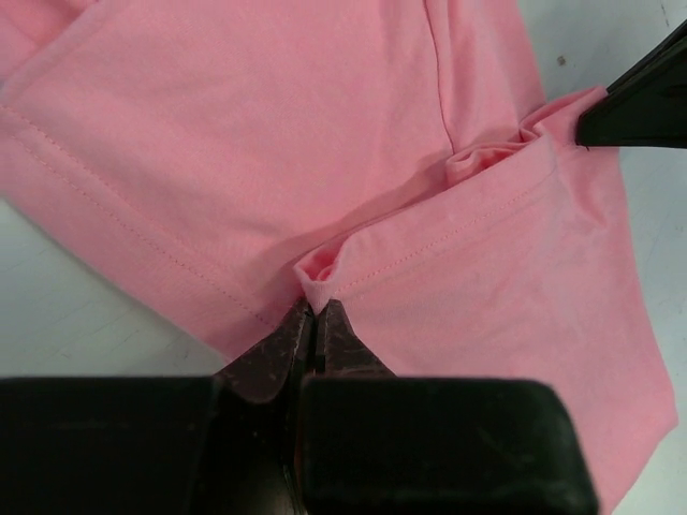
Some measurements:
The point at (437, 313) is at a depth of 18 cm.
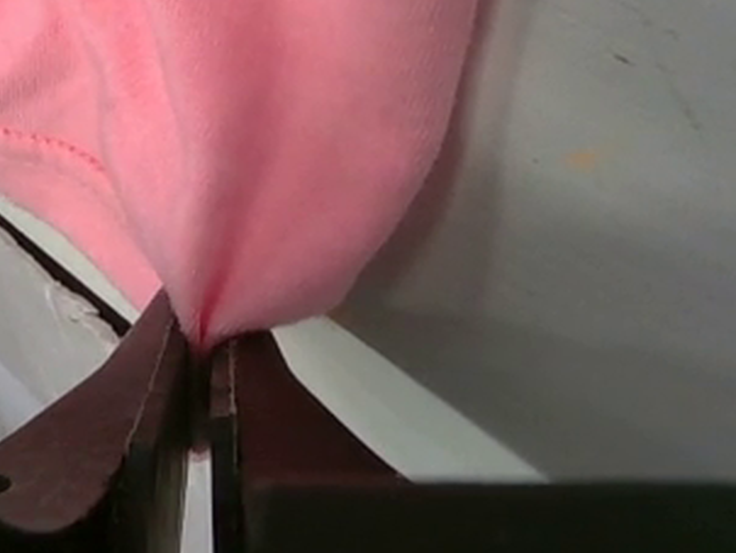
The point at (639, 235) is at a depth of 10 cm.
